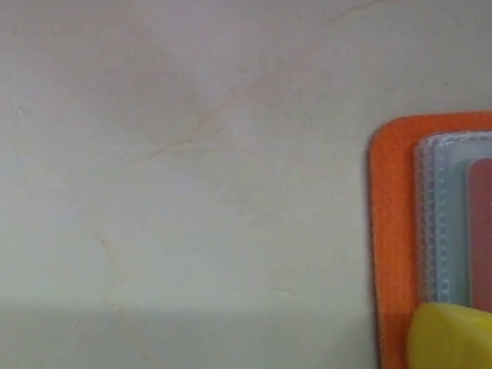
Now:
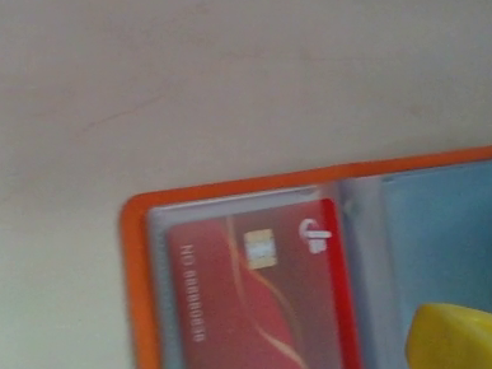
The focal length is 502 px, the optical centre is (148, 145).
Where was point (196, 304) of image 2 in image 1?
out of view
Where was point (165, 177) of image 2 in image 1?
[452, 92]
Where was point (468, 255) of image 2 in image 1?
out of view
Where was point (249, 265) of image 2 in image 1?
out of view
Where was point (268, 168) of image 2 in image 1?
out of view
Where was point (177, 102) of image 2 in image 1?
out of view
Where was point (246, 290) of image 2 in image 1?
out of view
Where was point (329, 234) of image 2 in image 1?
out of view
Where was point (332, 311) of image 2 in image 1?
out of view
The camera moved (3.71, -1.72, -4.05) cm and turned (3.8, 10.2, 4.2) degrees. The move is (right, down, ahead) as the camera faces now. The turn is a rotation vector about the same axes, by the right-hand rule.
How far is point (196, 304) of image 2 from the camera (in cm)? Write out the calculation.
In image 1: out of view, so can't triangulate
Estimated depth ≈ 14.1 cm
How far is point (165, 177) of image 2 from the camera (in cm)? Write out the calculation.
In image 1: (452, 92)
Lens distortion: small
Corrected for the turn = (452, 92) rotated by (-3.8, -10.2, -4.2) degrees = (336, 111)
Shift in x = 336 − 165 = 171 px
Pixels from centre = 336 − 148 = 188 px
Depth = (focal length × move right − pixels from centre × move ahead) / shift = (502 × 3.71 − 188 × (-4.05)) / 171 = (1862.42 − (-761.4)) / 171 = 2623.82 / 171 = 15.3 cm
